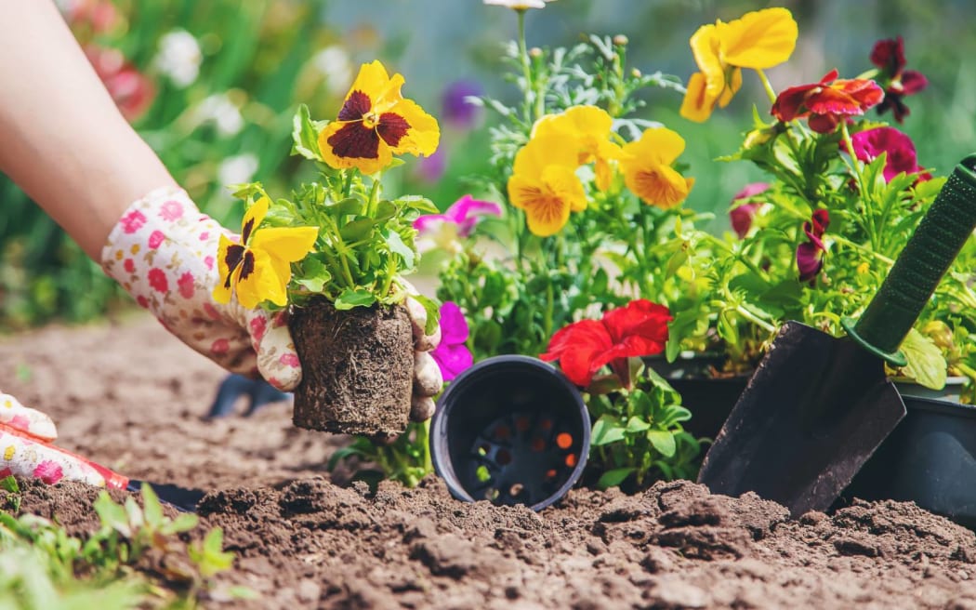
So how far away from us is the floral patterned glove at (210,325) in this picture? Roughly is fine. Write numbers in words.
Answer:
seventy-six centimetres
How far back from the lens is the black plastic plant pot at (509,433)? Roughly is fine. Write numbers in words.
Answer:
seventy-nine centimetres
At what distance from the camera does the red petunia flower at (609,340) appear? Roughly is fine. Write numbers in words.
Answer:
seventy-five centimetres
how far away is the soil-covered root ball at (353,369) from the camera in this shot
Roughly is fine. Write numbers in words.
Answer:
sixty-nine centimetres
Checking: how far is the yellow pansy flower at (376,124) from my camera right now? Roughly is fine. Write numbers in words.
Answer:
sixty-eight centimetres
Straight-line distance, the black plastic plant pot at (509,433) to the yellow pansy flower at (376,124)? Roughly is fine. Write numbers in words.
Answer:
twenty-one centimetres
